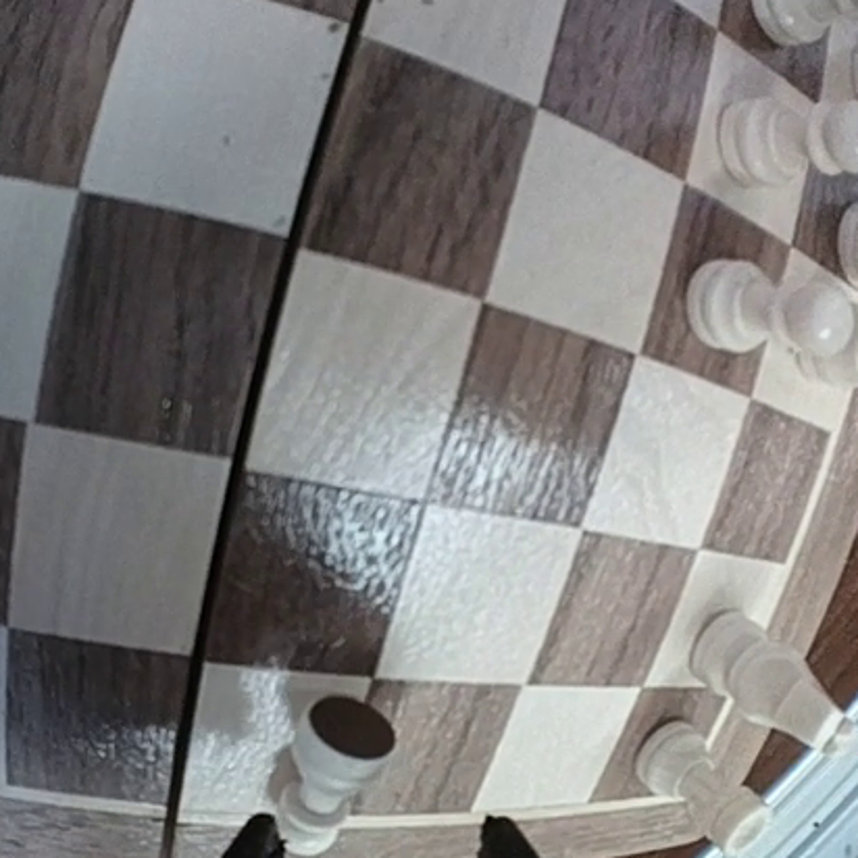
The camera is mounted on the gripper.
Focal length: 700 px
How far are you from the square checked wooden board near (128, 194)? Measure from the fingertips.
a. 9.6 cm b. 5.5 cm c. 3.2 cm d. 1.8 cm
a. 9.6 cm
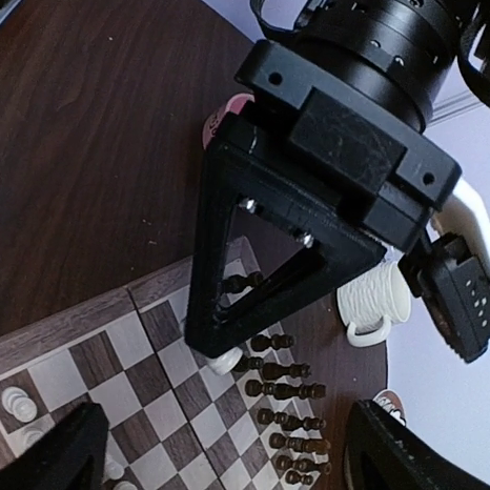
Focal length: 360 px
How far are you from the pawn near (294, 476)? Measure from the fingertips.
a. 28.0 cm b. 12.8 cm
a. 28.0 cm
